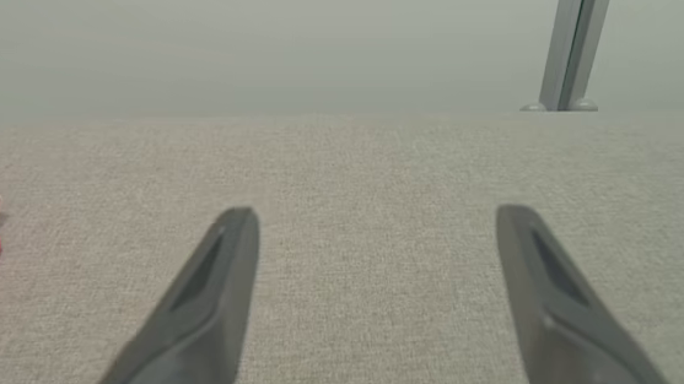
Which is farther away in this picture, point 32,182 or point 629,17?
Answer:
Point 629,17.
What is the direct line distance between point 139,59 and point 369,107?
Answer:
28.3 centimetres.
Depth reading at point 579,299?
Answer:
8.1 centimetres.
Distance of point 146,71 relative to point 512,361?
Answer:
62.2 centimetres.
